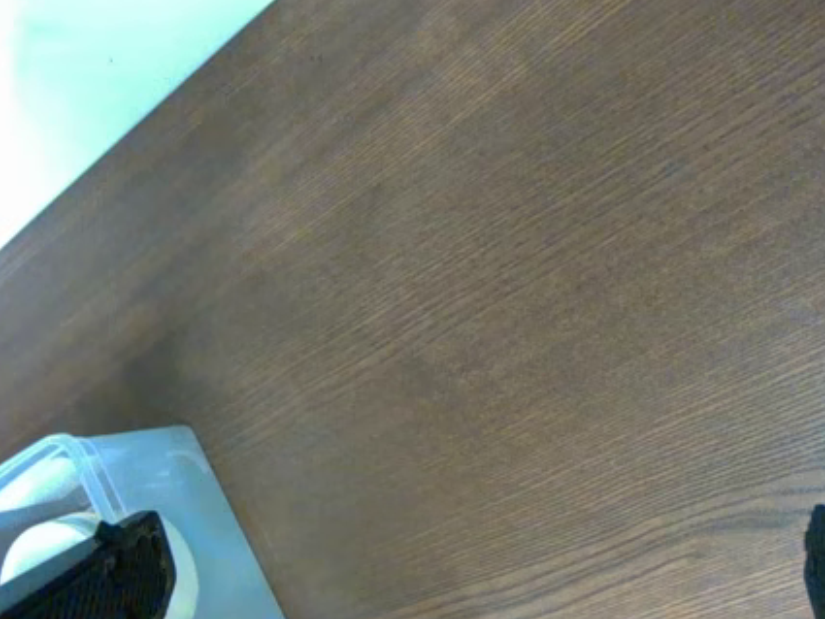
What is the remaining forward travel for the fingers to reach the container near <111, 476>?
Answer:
21.8 cm
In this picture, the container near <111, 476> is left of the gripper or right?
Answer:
Left
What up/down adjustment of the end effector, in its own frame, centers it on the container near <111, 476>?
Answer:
16.5 cm down
